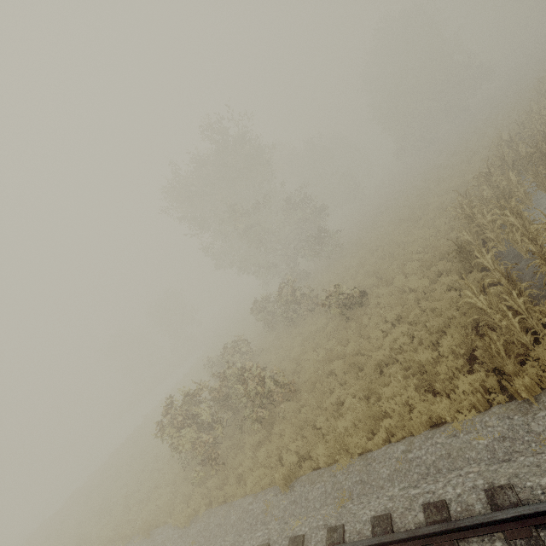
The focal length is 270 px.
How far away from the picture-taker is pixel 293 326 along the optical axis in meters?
18.7

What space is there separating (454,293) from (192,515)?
38.7 ft

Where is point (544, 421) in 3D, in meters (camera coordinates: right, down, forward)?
(4.61, 2.51, 4.63)

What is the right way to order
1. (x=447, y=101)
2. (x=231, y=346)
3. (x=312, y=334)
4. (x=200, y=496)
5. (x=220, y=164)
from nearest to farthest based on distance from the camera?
1. (x=200, y=496)
2. (x=312, y=334)
3. (x=231, y=346)
4. (x=220, y=164)
5. (x=447, y=101)

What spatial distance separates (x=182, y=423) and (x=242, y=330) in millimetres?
18879

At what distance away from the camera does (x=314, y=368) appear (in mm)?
11633

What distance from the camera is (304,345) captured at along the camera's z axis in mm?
15438

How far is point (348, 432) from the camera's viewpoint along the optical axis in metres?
7.56

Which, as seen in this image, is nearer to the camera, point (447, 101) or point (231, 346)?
point (231, 346)

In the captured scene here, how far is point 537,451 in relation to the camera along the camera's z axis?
432cm

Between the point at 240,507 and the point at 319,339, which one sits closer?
the point at 240,507

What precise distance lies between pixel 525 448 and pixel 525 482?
0.65 m

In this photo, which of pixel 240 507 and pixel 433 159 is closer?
pixel 240 507

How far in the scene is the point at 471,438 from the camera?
206 inches

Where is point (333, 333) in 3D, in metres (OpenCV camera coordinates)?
(3.06, 3.06, 13.68)

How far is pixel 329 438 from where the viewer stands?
8.12 metres

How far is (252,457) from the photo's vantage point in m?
10.3

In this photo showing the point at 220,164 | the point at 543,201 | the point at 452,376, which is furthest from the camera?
the point at 220,164

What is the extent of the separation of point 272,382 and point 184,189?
817 inches

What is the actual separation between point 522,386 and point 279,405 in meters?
8.38

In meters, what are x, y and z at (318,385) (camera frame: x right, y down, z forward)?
(1.73, 4.24, 10.32)
